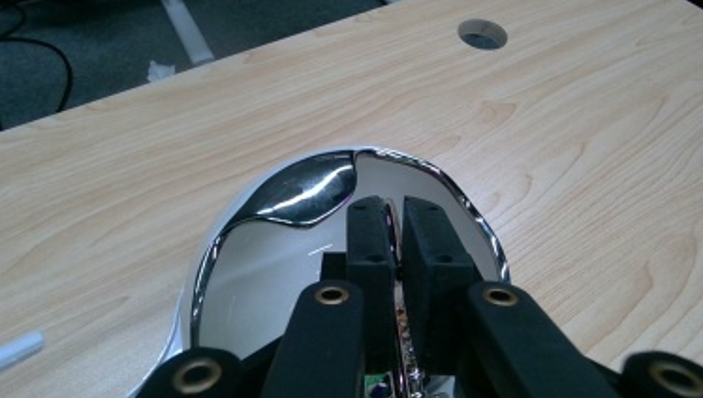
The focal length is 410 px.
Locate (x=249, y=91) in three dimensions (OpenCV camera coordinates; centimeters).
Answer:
(-8.6, -9.0, 34.2)

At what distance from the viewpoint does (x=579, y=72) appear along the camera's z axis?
14.98 inches

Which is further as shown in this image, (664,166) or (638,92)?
(638,92)

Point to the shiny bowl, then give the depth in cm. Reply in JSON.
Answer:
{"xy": [305, 194], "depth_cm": 14.8}

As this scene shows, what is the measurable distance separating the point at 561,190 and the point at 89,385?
0.327 meters

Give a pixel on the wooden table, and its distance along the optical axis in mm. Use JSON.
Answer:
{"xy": [613, 136], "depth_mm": 337}

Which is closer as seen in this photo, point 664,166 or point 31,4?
point 664,166

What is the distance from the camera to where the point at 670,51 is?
40.6 cm

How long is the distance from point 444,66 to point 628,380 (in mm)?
353

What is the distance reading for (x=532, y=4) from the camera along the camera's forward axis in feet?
1.440

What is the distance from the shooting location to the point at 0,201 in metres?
0.271

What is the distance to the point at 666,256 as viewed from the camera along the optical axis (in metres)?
0.277

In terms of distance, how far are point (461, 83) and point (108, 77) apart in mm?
1246

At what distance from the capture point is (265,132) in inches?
12.55

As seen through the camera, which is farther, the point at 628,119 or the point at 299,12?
the point at 299,12

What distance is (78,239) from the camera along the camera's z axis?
0.853 feet

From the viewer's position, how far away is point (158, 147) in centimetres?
30.5

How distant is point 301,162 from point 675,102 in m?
0.380

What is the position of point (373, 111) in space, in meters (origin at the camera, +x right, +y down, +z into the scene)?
(0.018, -0.072, 0.337)
